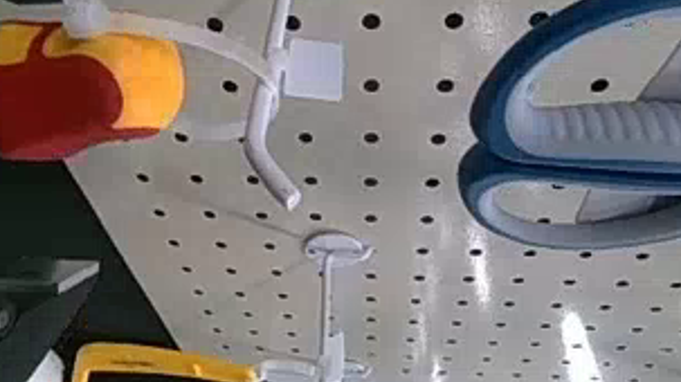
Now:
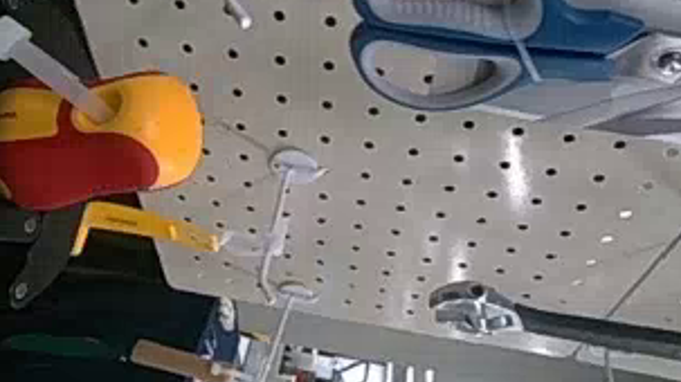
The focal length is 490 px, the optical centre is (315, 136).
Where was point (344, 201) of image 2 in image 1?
[398, 278]
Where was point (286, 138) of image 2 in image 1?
[321, 221]
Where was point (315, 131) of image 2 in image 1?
[358, 211]
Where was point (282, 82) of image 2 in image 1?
[309, 162]
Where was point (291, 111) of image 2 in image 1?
[324, 192]
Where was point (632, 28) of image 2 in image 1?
out of view
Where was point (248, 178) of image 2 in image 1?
[277, 267]
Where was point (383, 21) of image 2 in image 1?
[532, 156]
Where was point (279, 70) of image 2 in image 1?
[305, 149]
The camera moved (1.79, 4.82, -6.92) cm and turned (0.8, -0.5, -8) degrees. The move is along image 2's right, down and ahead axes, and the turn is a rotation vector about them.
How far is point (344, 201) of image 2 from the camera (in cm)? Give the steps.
In image 1: (398, 278)
Lens distortion: small
Corrected for the turn = (398, 278) rotated by (-0.8, 0.5, 8) degrees = (382, 296)
Parallax in y = 296 − 201 = 95 px
Pixels from centre = 296 − 136 = 160 px
Depth = (focal length × move down − pixels from centre × move ahead) / parallax = (490 × 4.82 − 160 × (-6.92)) / 95 = (2361.8 − (-1107.2)) / 95 = 3469 / 95 = 36.5 cm
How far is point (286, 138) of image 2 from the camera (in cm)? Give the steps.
In image 1: (321, 221)
Lens distortion: small
Corrected for the turn = (321, 221) rotated by (-0.8, 0.5, 8) degrees = (313, 228)
Parallax in y = 228 − 138 = 90 px
Pixels from centre = 228 − 136 = 92 px
Depth = (focal length × move down − pixels from centre × move ahead) / parallax = (490 × 4.82 − 92 × (-6.92)) / 90 = (2361.8 − (-636.64)) / 90 = 2998.44 / 90 = 33.3 cm
